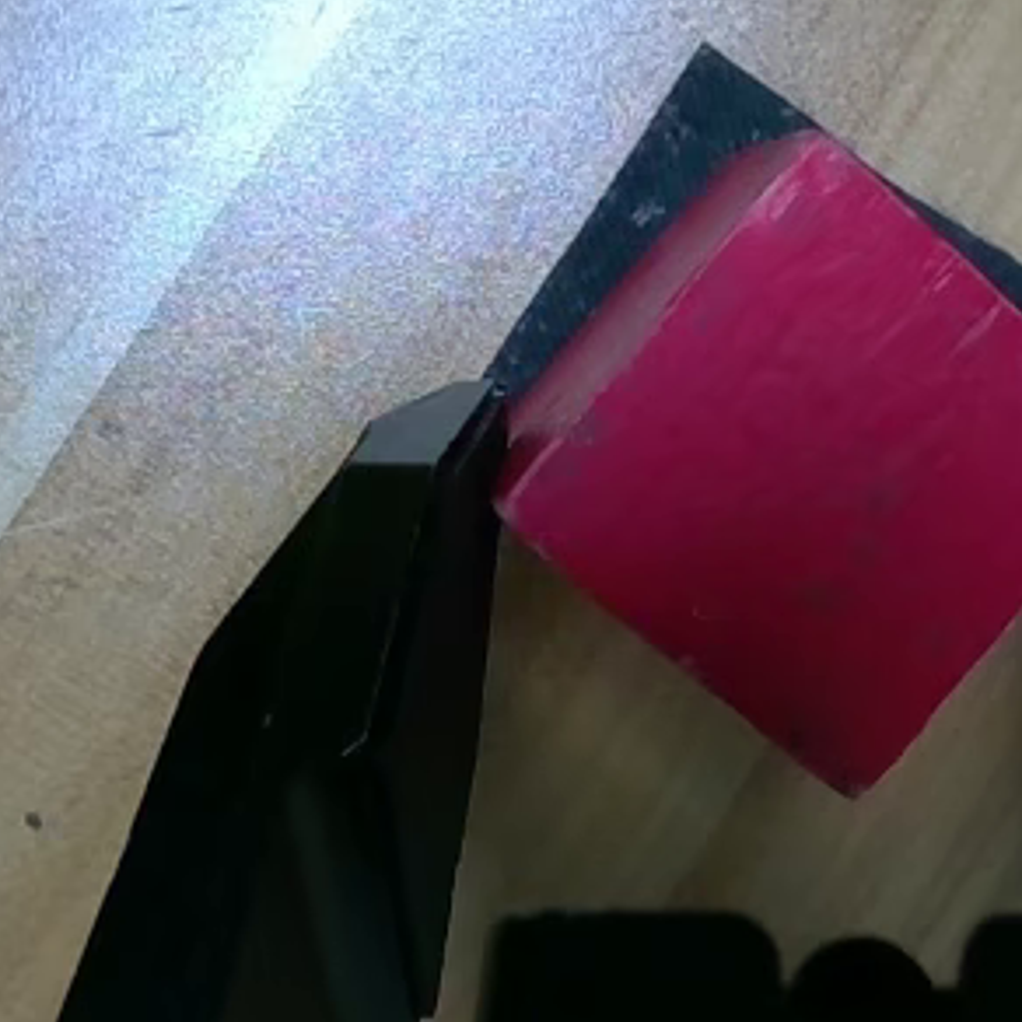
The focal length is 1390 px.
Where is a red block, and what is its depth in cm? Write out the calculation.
Pixel: (803, 453)
Endpoints: (656, 644), (969, 268)
Apparent size = sqrt((969 - 656)^2 + (644 - 268)^2) = 489 px
Physical size: about 3.9 cm
Depth = focal length * physical size / apparent size = 1390 * 3.9 / 489 = 11.1 cm
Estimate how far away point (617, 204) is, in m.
0.14
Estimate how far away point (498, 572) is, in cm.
14.5
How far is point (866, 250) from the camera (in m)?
0.11
